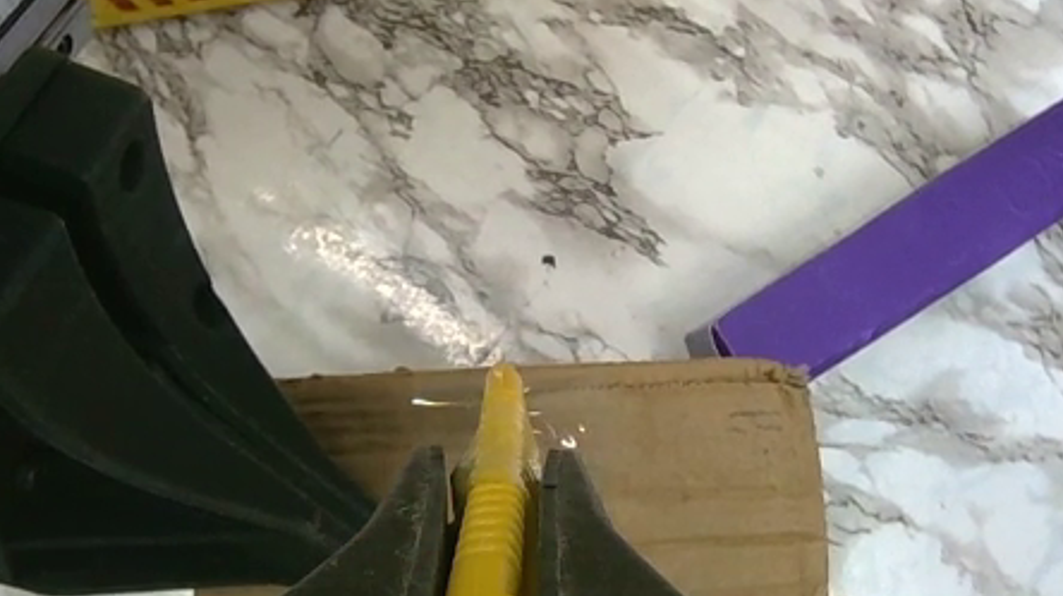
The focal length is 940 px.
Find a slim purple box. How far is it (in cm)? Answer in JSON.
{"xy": [1011, 190], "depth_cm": 36.4}
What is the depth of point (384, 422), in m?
0.216
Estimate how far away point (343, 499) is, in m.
0.191
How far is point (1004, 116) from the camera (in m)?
0.419
